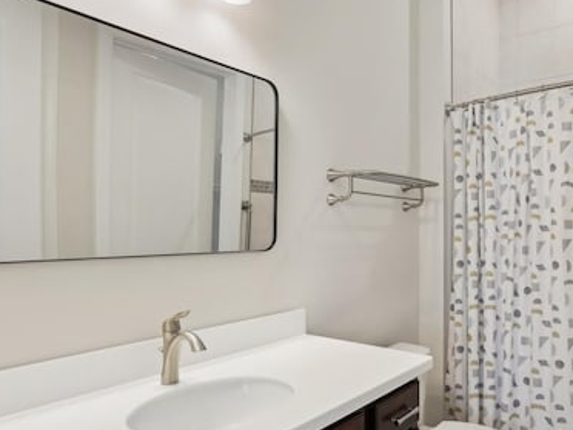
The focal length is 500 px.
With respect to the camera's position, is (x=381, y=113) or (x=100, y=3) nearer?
(x=100, y=3)

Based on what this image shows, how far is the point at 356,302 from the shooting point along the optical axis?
2123 mm

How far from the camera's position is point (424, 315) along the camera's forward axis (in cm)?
252

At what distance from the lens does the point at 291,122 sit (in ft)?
6.07

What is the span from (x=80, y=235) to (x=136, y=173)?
8.8 inches

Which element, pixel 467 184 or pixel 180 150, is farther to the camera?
pixel 467 184

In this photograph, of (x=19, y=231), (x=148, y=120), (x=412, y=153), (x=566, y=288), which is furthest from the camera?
(x=412, y=153)

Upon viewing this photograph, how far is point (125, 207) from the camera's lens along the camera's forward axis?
140 centimetres

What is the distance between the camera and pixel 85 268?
1313mm

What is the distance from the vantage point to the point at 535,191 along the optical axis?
6.91 ft

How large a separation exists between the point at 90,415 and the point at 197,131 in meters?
0.81

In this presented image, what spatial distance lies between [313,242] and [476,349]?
1021 millimetres

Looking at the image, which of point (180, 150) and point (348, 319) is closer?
point (180, 150)

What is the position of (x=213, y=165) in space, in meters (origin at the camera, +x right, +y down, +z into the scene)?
(-0.22, -0.15, 1.60)

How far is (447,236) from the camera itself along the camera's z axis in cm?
246

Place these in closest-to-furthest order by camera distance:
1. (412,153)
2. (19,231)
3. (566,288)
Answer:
1. (19,231)
2. (566,288)
3. (412,153)

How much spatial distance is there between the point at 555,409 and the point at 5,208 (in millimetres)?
2117

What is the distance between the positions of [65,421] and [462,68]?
7.94 feet

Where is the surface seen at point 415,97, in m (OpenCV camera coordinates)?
(0.68, -0.61, 2.56)

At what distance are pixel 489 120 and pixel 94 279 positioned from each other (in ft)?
5.99

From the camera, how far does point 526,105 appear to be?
2152mm

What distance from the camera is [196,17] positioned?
1544 mm

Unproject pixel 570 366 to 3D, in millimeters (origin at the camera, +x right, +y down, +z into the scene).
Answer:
(1209, 644, 1984)
